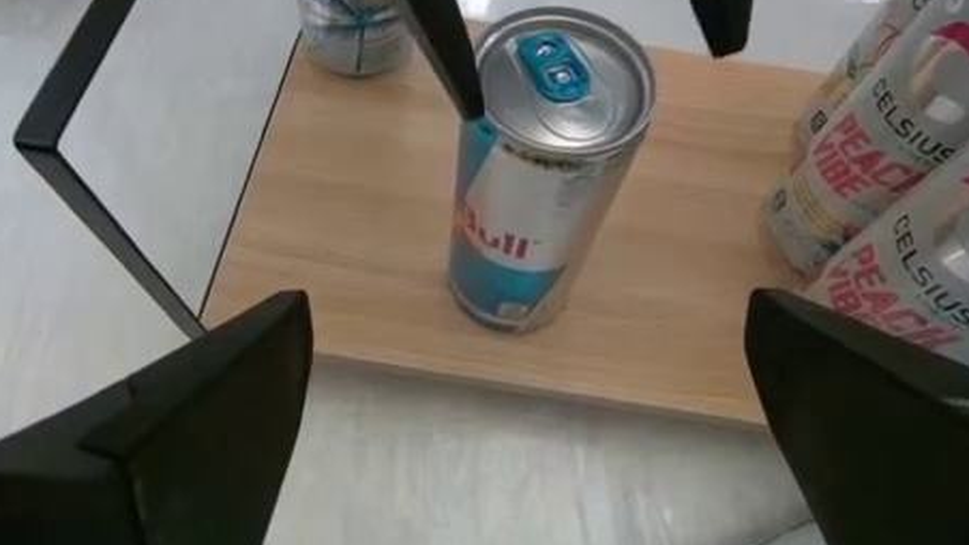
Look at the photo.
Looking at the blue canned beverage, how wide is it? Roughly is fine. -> roughly 2 in
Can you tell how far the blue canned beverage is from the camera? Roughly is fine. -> roughly 8 in
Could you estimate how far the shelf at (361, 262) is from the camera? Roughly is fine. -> roughly 12 in
